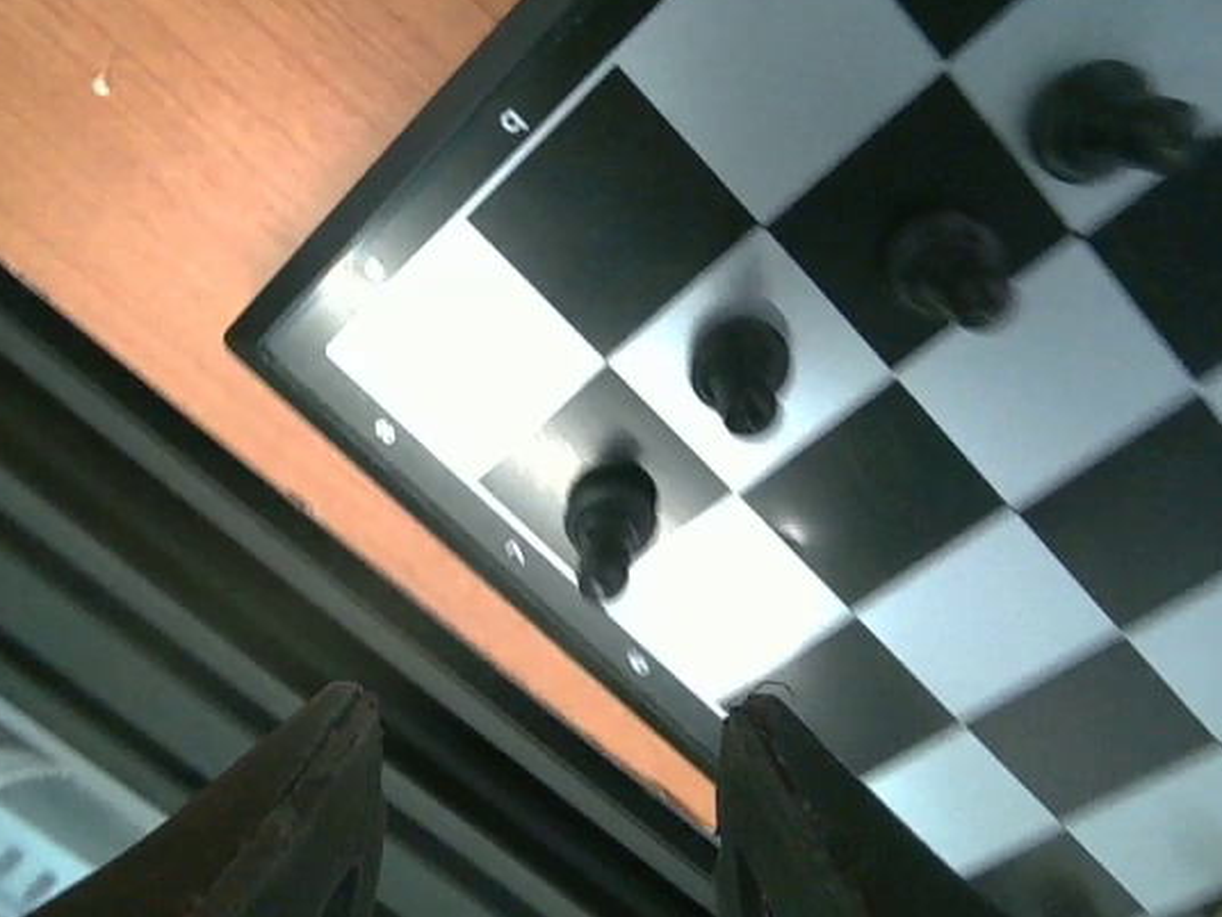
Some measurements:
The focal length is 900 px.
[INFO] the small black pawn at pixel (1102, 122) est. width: 2.2 cm.
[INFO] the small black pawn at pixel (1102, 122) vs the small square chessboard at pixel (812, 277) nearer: The small black pawn.
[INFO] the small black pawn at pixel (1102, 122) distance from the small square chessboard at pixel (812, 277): 4.1 cm.
